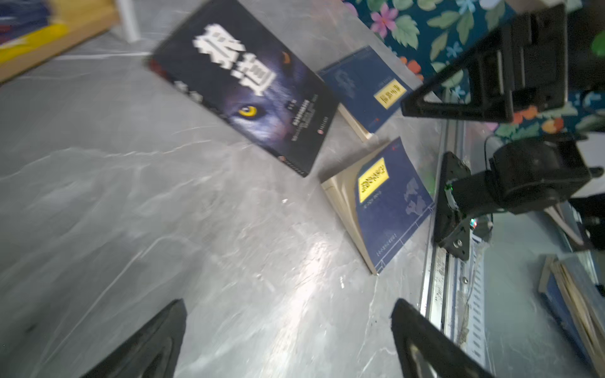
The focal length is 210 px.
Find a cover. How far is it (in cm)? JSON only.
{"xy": [368, 88], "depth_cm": 37.3}
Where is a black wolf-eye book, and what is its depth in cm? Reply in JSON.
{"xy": [221, 58], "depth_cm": 25.4}
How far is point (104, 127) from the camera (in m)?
0.197
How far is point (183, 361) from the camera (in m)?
0.171
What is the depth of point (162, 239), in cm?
19.0
